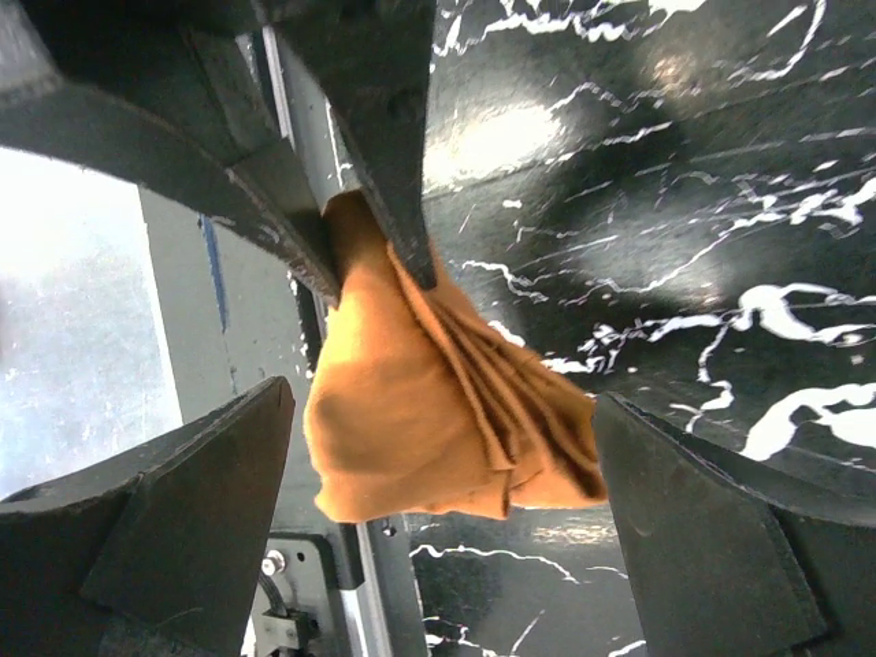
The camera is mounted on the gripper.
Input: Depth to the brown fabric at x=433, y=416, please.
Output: approx. 5.9 inches
